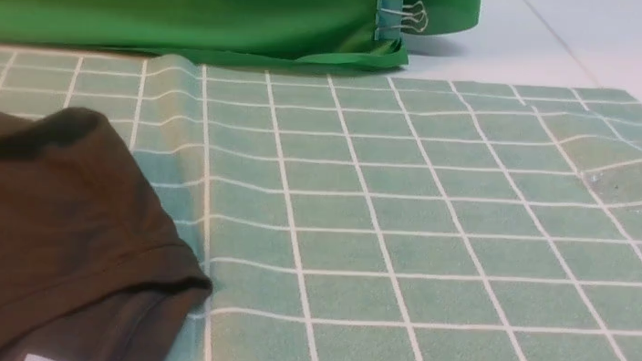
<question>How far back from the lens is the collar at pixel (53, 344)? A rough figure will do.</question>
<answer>35 cm.</answer>
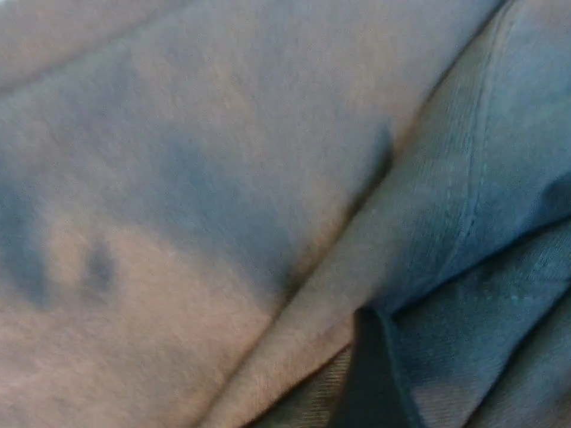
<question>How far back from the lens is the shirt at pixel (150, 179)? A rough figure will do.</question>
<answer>11 cm.</answer>
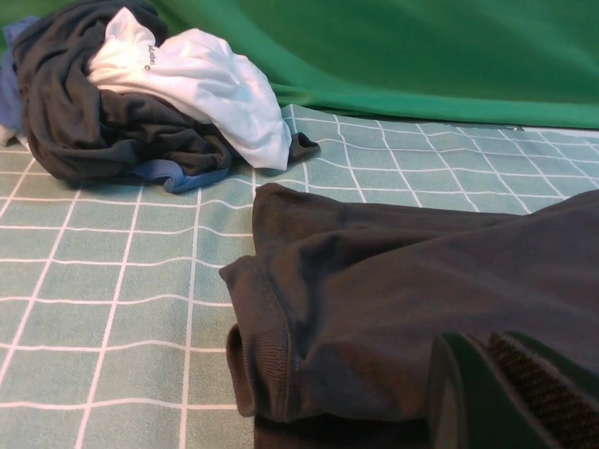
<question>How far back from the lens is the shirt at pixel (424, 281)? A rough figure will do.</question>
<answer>32 cm.</answer>
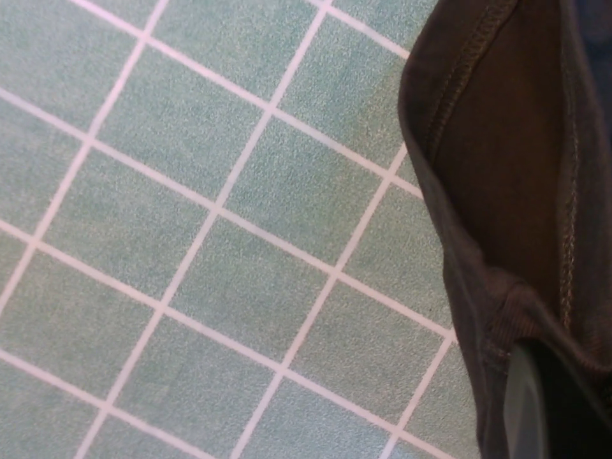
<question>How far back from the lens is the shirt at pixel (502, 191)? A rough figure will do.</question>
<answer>20 cm.</answer>
